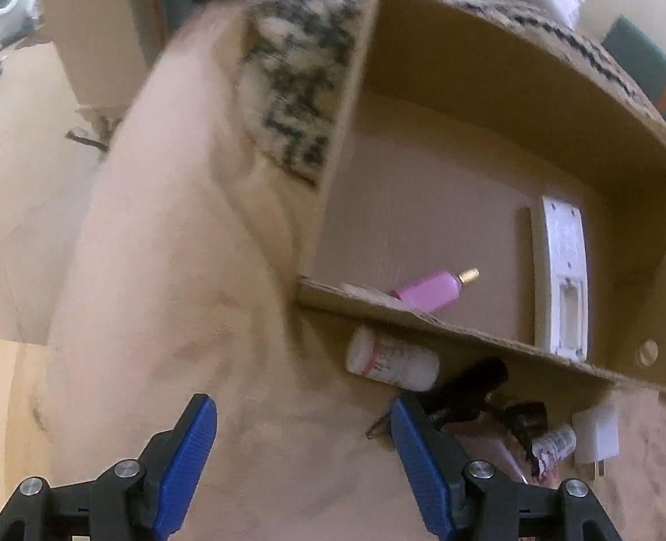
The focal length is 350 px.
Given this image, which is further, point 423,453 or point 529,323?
point 529,323

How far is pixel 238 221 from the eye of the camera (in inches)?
8.84

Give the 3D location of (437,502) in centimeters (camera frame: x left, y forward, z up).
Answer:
(-2.5, 6.6, -5.2)

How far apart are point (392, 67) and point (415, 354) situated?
7.70 inches

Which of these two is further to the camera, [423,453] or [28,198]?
[28,198]

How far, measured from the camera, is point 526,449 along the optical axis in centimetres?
17.1

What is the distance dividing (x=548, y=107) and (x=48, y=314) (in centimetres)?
92.9

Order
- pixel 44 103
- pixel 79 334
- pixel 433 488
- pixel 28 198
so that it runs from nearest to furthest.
1. pixel 433 488
2. pixel 79 334
3. pixel 28 198
4. pixel 44 103

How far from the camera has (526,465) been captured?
0.575 ft

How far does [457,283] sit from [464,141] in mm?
120

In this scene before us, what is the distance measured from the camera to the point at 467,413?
0.18m

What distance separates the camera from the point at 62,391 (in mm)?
155

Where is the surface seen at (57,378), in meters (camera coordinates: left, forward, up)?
(0.168, 0.158, -0.062)

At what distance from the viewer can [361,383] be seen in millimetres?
192

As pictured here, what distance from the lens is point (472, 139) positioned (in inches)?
10.08

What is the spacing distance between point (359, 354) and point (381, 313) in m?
0.04

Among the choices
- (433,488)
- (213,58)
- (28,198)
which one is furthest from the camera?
(28,198)

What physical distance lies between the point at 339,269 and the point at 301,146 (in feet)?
0.31

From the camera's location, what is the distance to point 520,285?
0.23 metres

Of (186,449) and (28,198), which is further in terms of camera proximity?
(28,198)

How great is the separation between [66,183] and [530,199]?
1.05 meters

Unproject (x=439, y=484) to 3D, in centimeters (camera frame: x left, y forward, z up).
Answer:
(-2.6, 6.8, -4.8)

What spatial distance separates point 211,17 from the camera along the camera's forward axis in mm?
372
